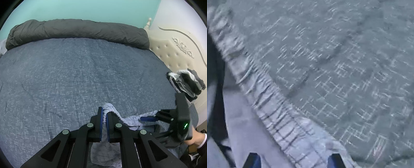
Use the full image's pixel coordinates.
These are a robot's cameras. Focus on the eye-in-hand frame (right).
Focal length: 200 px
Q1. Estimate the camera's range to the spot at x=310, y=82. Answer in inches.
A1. Looks like 8.0 in.

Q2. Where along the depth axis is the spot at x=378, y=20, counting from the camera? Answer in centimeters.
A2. Around 27.6 cm.

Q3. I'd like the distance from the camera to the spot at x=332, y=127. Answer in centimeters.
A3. Estimated at 17.7 cm.

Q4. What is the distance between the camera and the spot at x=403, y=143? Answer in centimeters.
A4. Somewhere near 16.9 cm.

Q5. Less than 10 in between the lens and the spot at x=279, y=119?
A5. Yep.

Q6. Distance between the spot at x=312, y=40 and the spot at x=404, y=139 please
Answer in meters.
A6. About 0.151 m apart.

